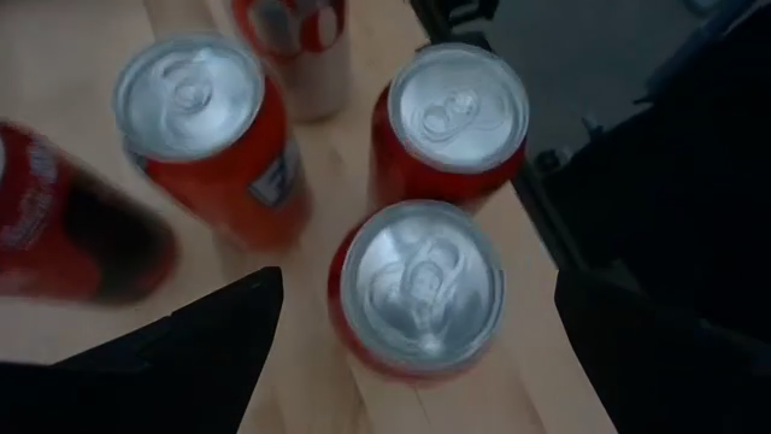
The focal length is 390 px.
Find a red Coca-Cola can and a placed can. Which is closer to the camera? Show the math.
Red Coca-Cola can: at (451, 115), depth: about 14.9 cm
Placed can: at (416, 283), depth: about 12.8 cm
Compare the depths: 12.8 < 14.9
Answer: placed can
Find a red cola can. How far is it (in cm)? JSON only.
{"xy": [87, 246], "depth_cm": 16.2}
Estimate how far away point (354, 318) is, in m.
0.123
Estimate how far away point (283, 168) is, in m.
0.173
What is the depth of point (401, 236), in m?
0.132
